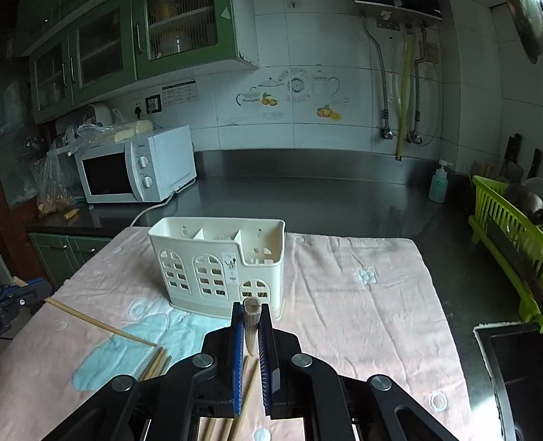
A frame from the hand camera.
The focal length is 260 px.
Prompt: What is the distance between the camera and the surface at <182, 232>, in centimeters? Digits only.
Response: 40.2

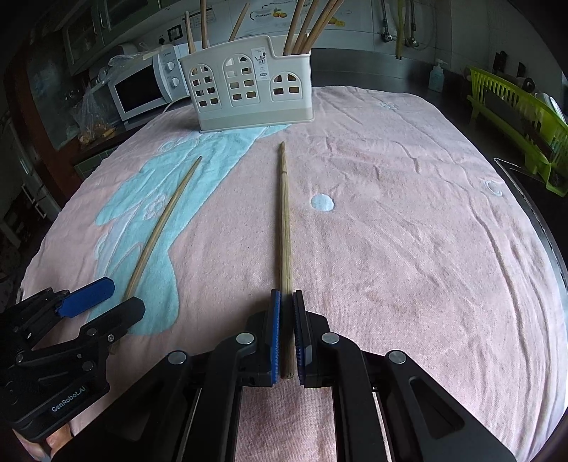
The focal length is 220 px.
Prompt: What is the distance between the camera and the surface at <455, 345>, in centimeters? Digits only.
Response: 9.2

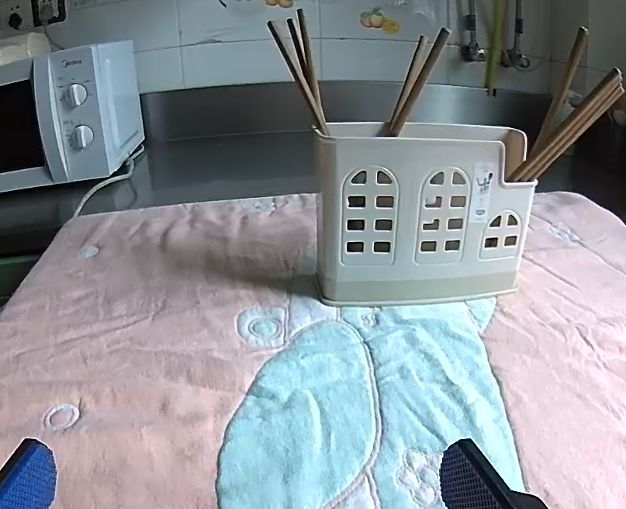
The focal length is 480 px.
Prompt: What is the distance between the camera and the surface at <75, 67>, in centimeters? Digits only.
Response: 68.7

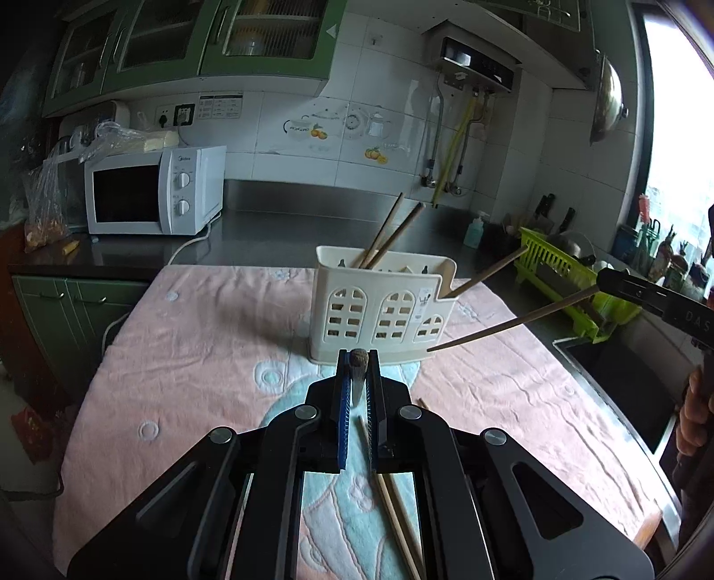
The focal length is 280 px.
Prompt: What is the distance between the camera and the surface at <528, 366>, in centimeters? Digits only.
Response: 41.6

